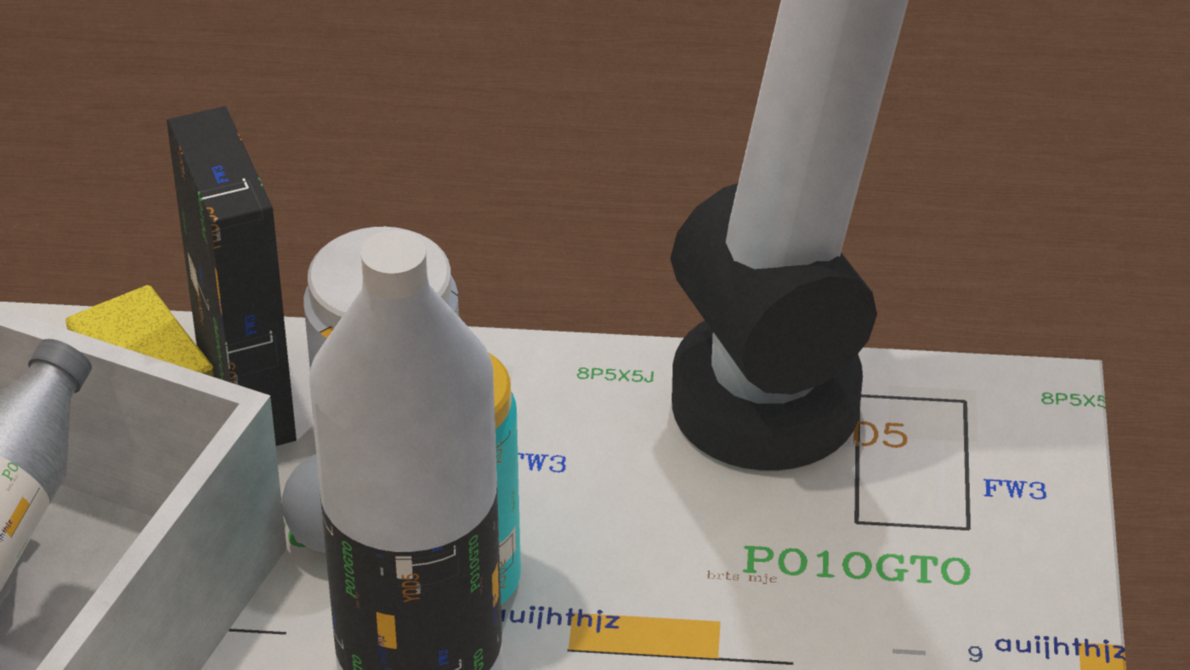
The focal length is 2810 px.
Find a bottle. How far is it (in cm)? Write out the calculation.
Pixel: (408, 474)
Edge pixels: (316, 454), (494, 448)
Span in pixels = √((494 - 316)² + (454 - 448)²) = 178 px
Real span ≈ 8.6 cm
Distance from the camera = focal length · real span / span in pixels = 2810 · 8.6 / 178 = 135.8 cm
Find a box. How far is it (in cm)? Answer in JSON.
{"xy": [231, 260], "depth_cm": 152.8}
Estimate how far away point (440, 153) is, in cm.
278.4
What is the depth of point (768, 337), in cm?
154.7
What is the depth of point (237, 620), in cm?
153.7
